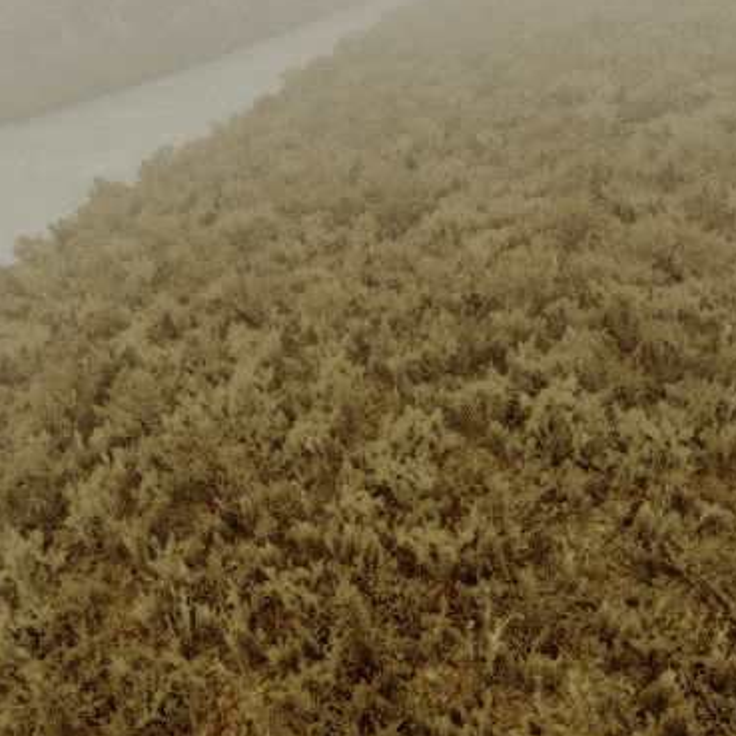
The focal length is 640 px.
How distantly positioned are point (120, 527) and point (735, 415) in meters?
4.87

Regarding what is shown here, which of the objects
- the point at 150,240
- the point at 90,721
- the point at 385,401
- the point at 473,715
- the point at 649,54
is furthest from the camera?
the point at 649,54

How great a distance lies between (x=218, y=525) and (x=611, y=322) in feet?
14.0

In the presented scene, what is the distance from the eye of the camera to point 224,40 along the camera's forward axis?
28294 mm

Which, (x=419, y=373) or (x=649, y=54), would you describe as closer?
(x=419, y=373)

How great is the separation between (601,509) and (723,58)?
418 inches

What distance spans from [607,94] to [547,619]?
9.50 meters

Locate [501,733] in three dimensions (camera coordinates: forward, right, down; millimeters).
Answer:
(3943, 670, 1934)

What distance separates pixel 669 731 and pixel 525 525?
1.31 m

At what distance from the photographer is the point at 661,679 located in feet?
12.2

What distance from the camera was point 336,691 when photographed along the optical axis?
13.0ft

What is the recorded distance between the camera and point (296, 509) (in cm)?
525

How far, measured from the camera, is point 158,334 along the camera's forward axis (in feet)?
24.3

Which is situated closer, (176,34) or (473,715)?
(473,715)

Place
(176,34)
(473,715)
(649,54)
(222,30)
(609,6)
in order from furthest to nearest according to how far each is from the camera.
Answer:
1. (176,34)
2. (222,30)
3. (609,6)
4. (649,54)
5. (473,715)

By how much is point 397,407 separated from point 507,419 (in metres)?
0.94

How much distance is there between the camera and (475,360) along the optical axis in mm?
6443

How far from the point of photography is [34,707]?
153 inches

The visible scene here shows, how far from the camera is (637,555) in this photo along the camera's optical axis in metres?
4.47

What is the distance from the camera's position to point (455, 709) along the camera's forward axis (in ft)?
12.8

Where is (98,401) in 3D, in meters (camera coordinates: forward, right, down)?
(6.88, -3.03, 0.37)

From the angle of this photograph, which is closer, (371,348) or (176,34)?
(371,348)

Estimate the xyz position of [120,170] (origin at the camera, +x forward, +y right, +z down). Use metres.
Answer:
(15.28, -6.44, -5.13)
